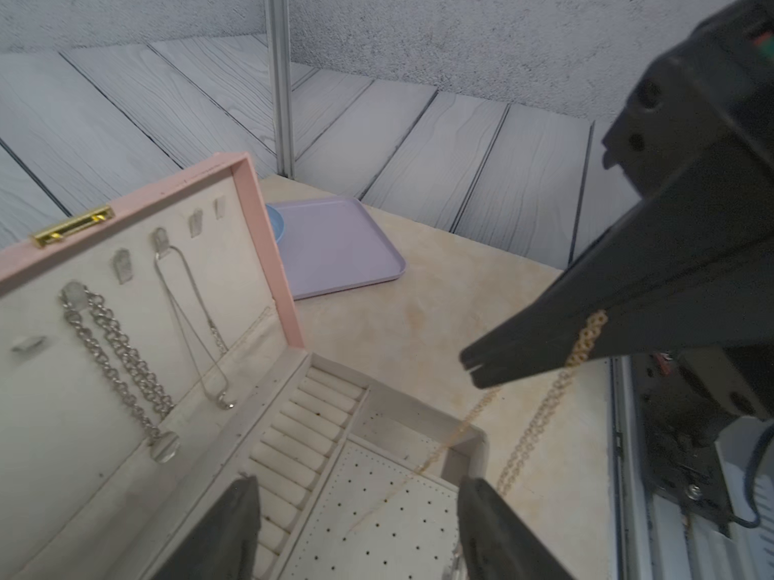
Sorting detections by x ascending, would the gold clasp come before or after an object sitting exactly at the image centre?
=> before
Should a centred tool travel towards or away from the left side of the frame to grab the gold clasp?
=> towards
